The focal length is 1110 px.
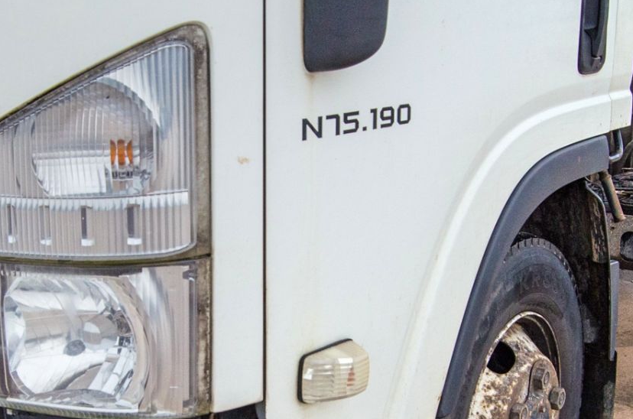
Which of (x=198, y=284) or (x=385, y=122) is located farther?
(x=385, y=122)

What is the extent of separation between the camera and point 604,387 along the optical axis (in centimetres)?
317

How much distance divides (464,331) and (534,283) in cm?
44

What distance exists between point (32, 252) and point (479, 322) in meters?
1.11

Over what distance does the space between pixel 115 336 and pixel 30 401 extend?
0.19 metres

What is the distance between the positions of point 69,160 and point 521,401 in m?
1.42

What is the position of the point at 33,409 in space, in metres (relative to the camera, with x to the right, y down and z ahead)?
(-0.47, 0.33, 1.79)

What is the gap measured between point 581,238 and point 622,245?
148cm

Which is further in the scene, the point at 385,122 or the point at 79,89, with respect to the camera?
the point at 385,122

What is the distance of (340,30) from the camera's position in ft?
6.05

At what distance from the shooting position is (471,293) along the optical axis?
2.39 meters

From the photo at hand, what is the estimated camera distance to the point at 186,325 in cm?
174

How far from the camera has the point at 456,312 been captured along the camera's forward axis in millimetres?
2324

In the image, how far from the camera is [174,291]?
1.73 meters

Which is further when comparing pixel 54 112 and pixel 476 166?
pixel 476 166

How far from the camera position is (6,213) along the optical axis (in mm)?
1765

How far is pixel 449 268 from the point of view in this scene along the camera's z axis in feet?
7.43

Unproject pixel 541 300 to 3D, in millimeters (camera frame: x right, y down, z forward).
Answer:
(565, 232, 2809)

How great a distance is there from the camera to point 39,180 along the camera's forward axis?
1741 millimetres

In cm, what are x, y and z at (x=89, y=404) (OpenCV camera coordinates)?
(-37, 32, 177)

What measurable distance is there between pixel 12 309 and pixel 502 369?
1.39 meters
